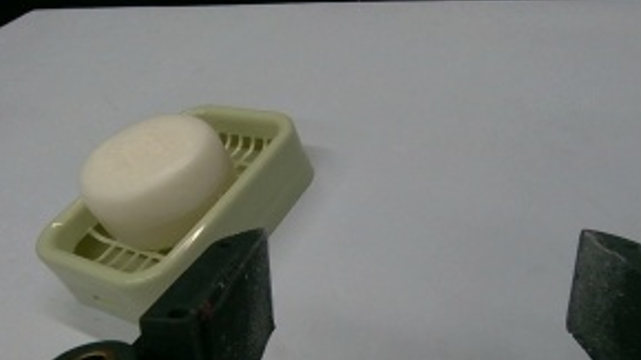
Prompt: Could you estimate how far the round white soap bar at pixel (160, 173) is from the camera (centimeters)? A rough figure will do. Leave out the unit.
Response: 20

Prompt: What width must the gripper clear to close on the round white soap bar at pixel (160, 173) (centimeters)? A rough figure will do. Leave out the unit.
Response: 6

